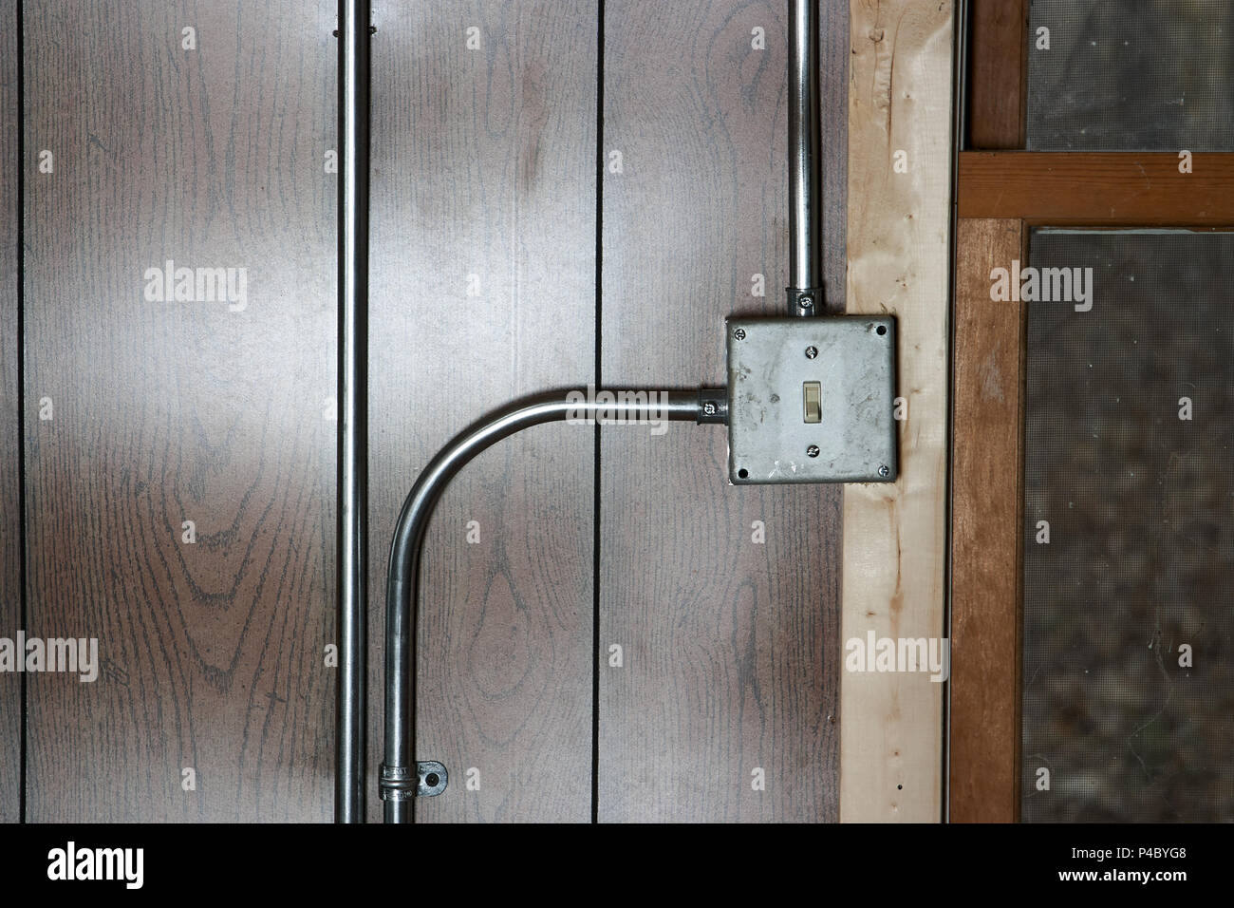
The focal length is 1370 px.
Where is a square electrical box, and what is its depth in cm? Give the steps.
Position in the image: (813, 399)
Edge pixels: (728, 439), (895, 360)
Size in pixels = √((895 − 728)² + (439 − 360)²) = 185 px
True size ≈ 11.3 cm
Distance from the camera = focal length × true size / size in pixels = 1370 × 11.3 / 185 = 83.7 cm
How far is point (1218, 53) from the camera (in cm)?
85.0
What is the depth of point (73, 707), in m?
0.882
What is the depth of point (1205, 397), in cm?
85.9
